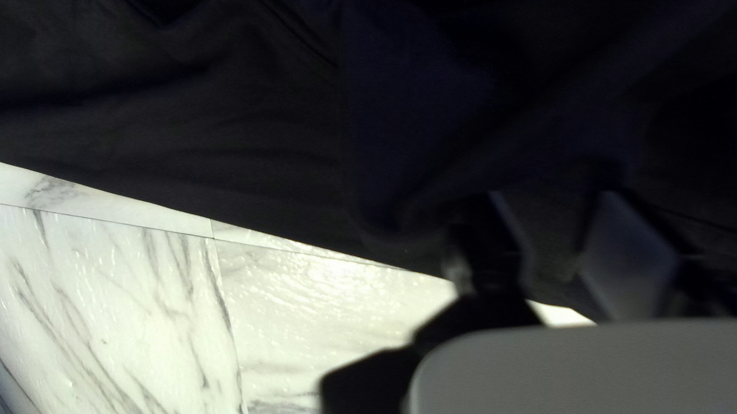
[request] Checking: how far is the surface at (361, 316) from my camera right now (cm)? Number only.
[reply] 23.7
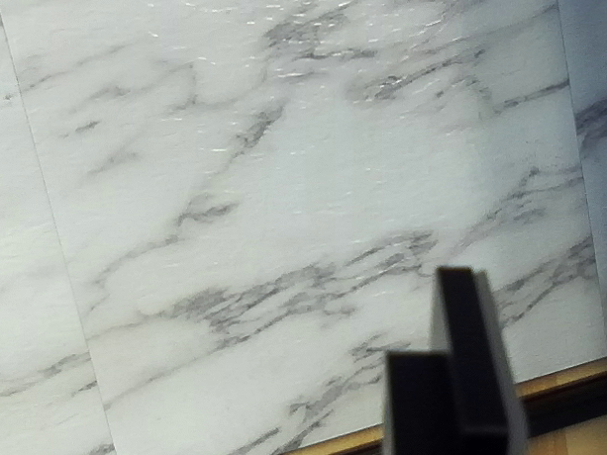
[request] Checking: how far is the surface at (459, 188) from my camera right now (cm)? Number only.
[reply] 60.7
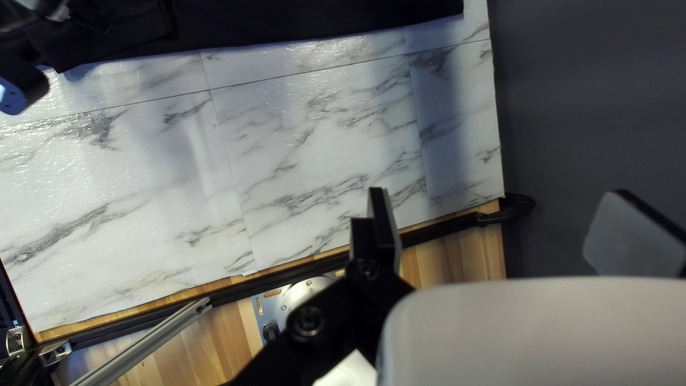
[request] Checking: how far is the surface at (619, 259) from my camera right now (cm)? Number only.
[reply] 13.3
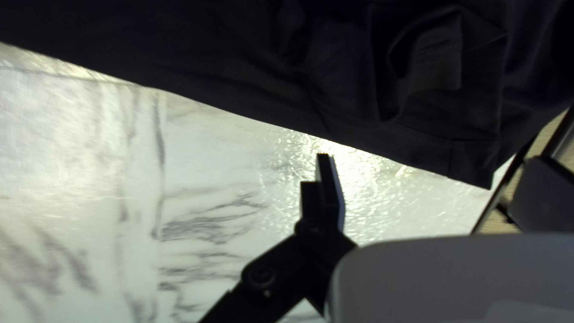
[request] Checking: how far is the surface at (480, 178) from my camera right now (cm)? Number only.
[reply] 26.9
